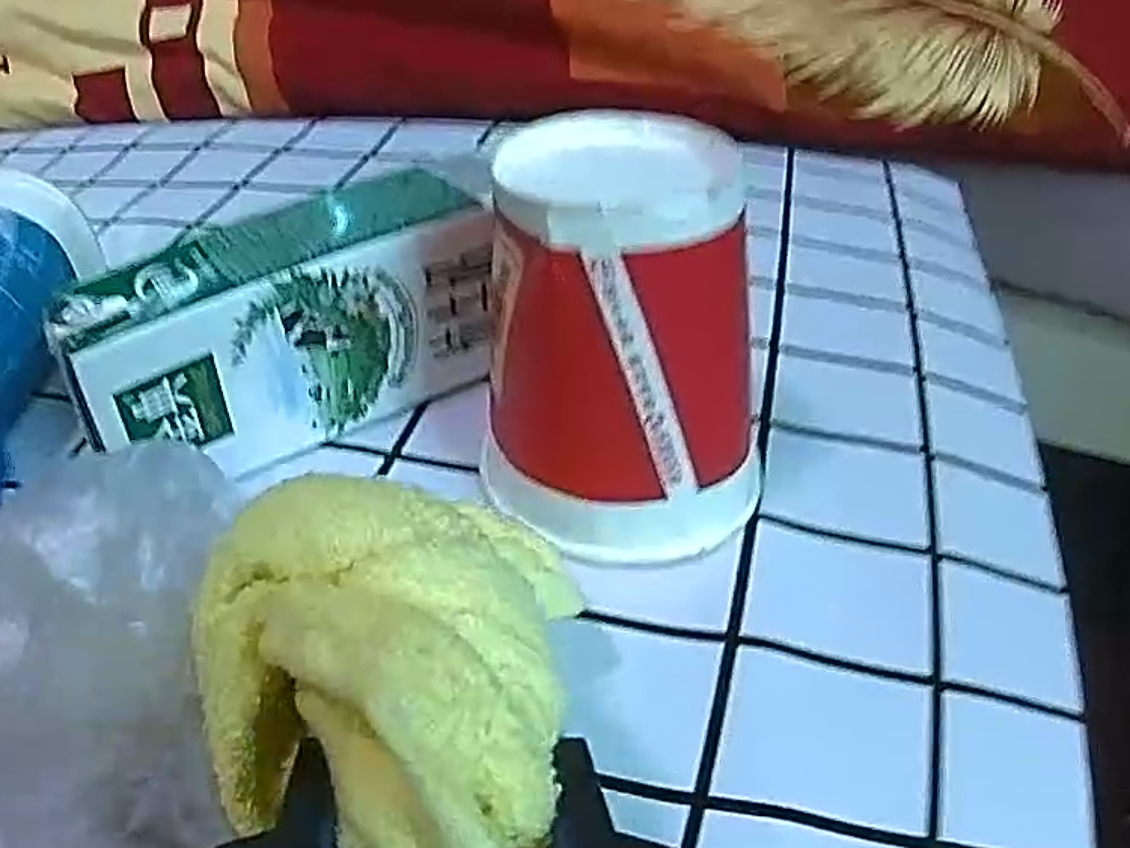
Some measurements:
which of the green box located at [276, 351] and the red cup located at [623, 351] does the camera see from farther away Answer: the green box
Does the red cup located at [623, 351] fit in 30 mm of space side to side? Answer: no
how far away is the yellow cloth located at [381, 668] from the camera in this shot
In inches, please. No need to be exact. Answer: 4 in
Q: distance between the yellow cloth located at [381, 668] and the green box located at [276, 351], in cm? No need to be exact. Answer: 14 cm
